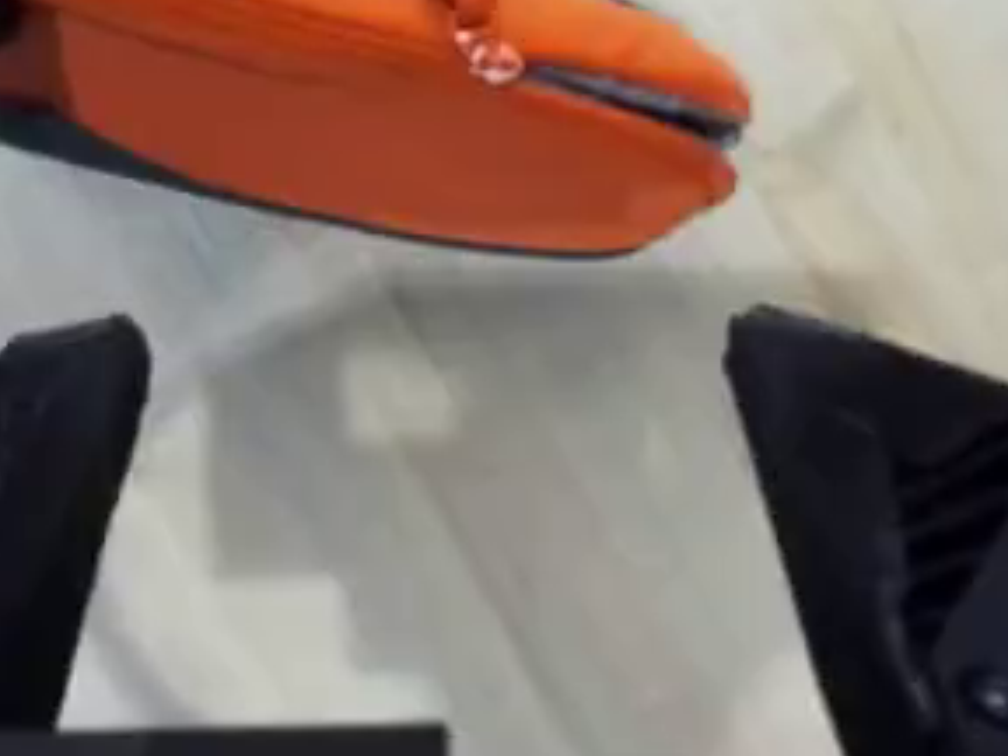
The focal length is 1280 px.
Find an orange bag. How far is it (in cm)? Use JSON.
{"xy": [355, 78], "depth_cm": 31.5}
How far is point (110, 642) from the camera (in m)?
0.40
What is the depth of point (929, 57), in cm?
40.2
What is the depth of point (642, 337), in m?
0.40
